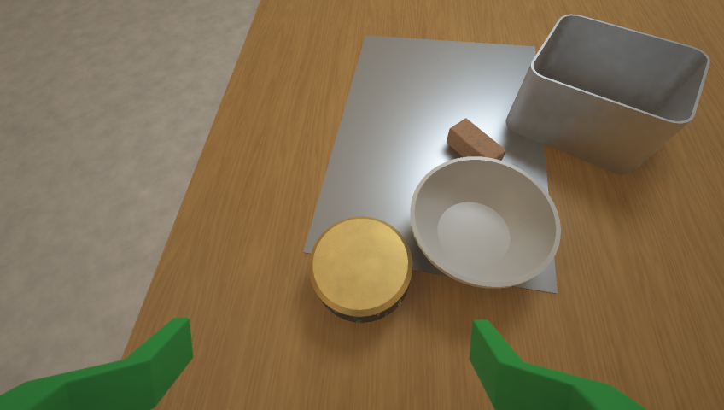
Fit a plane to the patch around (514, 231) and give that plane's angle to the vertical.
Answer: 53 degrees.
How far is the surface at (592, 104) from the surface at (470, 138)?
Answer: 11 cm.
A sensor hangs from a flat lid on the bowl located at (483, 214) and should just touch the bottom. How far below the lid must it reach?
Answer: 4 cm.
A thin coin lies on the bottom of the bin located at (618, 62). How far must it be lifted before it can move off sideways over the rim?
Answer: 7 cm.
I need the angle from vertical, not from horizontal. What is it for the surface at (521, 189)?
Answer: 25 degrees.
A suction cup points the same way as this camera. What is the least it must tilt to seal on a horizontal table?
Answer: 29 degrees.
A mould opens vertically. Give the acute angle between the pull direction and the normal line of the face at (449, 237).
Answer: 0 degrees.
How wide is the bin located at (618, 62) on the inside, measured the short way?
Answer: 10 cm.
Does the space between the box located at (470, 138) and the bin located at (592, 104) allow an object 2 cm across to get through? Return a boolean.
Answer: True
